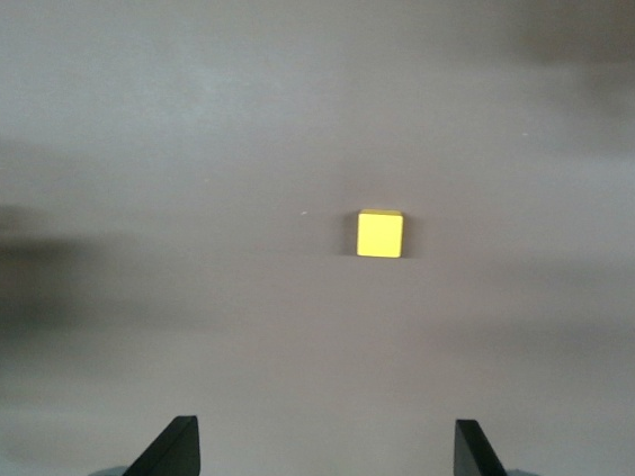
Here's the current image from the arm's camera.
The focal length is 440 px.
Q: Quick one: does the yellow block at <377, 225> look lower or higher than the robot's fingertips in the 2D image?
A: The yellow block at <377, 225> is higher in the 2D image.
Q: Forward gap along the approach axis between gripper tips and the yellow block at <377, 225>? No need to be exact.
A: Roughly 36 cm ahead of the tips.
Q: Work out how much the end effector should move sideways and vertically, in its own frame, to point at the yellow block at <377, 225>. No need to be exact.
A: The gripper should go 4 cm to the right and 7 cm up.
